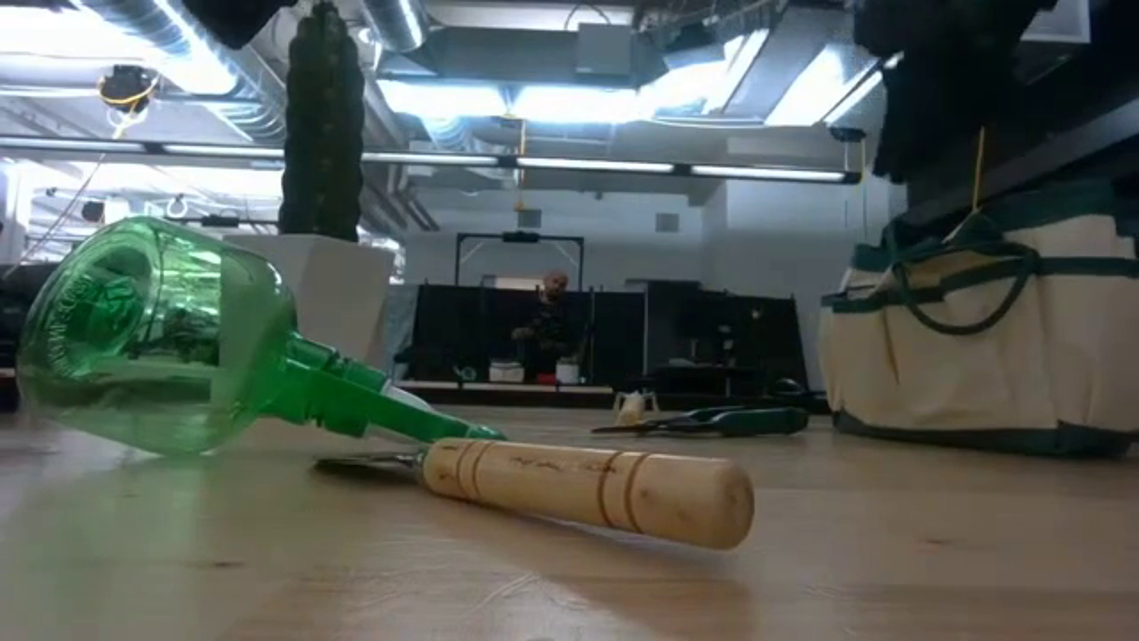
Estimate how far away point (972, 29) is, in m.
0.388
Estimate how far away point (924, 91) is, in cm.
40.8
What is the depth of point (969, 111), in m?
0.429
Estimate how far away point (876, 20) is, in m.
0.372
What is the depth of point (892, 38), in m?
0.364
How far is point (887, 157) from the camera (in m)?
0.432
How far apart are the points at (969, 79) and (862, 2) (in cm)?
9.7
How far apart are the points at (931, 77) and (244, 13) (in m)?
0.459
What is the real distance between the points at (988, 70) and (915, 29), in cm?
11.3
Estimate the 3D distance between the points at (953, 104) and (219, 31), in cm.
48.6
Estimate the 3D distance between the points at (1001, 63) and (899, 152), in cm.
8.0
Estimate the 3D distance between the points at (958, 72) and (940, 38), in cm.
5.8
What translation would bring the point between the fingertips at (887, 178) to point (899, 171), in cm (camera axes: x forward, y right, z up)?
0.6, 1.3, 0.7
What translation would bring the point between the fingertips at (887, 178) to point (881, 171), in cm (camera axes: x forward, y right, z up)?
-1.5, -1.2, 0.2
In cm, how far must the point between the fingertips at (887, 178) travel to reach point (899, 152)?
3.2
